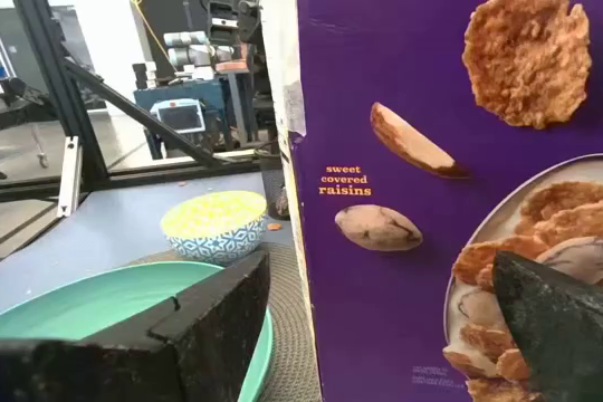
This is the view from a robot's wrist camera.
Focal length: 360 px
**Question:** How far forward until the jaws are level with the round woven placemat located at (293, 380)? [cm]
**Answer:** 10.2 centimeters.

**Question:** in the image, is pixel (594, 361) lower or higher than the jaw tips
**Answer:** Lower.

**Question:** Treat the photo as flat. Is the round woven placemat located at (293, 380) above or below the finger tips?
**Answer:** Below.

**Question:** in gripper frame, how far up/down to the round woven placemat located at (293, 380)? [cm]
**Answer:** Down: 15.7 centimeters.

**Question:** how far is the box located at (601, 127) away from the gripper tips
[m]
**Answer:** 0.073 meters.

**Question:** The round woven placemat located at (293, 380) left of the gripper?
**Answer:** Yep.

